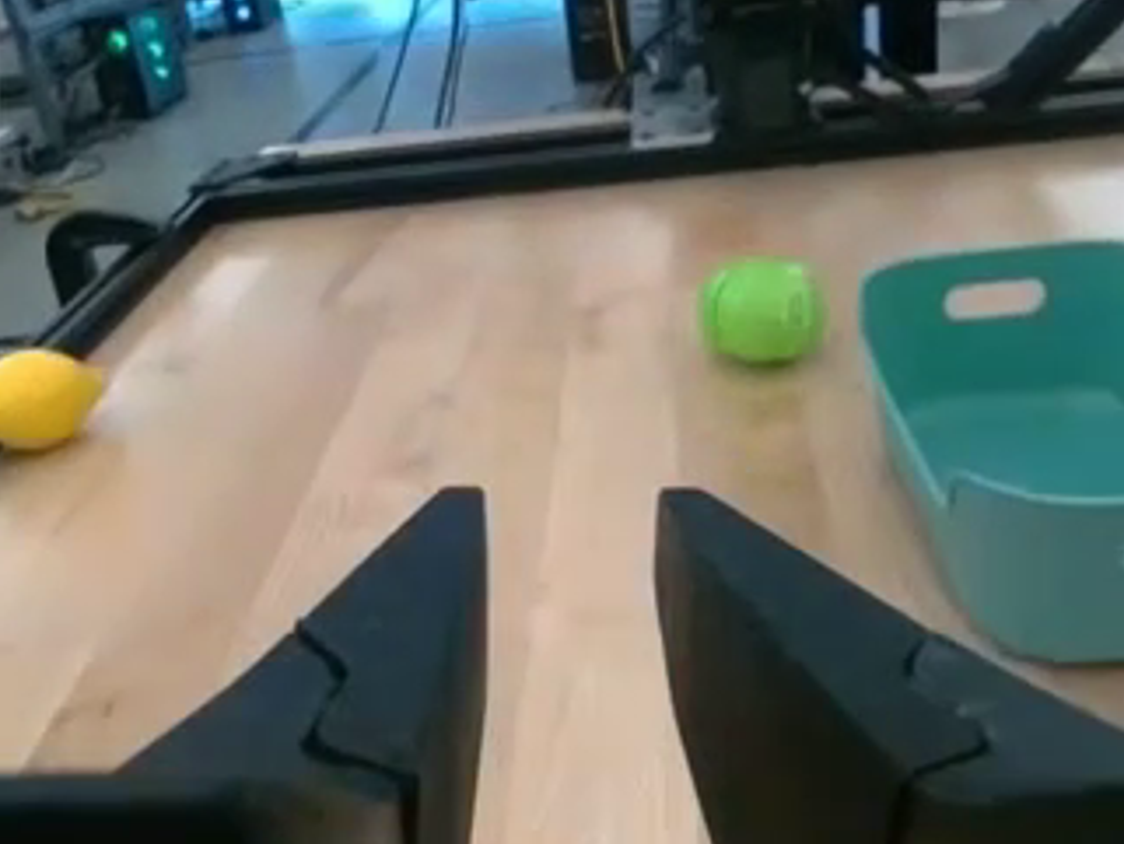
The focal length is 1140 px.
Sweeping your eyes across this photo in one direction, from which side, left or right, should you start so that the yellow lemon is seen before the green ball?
left
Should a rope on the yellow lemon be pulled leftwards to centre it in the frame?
no
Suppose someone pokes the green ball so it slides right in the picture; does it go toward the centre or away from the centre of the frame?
away from the centre
